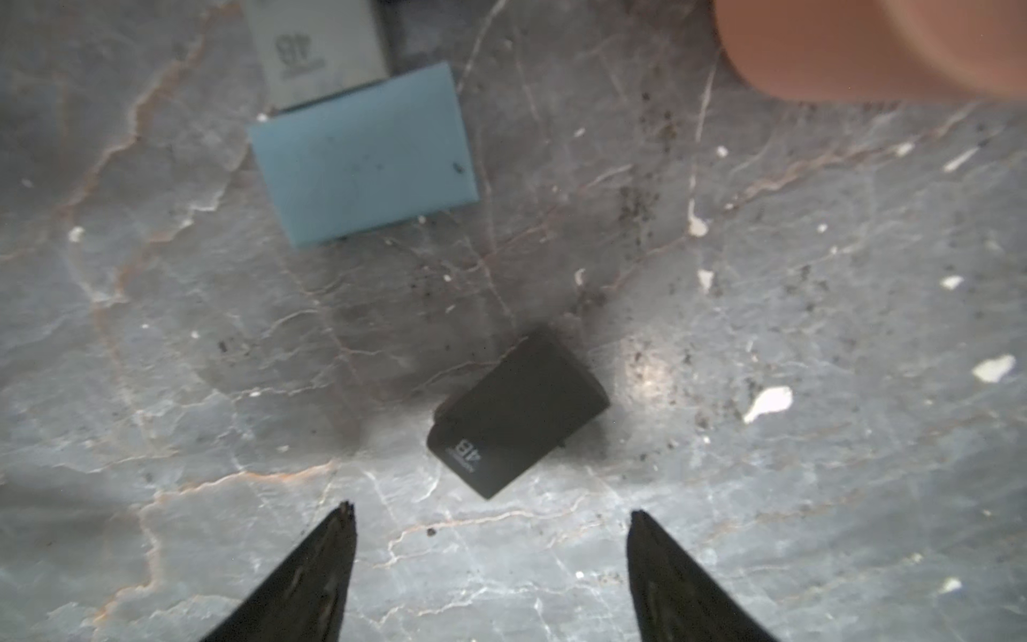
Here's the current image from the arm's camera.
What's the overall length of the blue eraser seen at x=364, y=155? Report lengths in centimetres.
4.7 centimeters
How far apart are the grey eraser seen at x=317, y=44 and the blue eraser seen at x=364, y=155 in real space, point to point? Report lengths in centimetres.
2.1 centimeters
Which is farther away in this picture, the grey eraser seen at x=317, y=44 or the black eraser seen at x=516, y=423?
the black eraser
